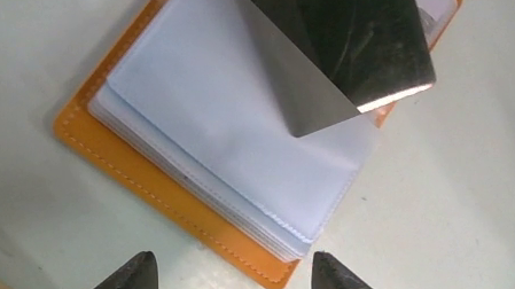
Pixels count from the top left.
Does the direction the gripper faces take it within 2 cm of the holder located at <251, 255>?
No
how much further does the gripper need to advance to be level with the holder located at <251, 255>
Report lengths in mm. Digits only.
23
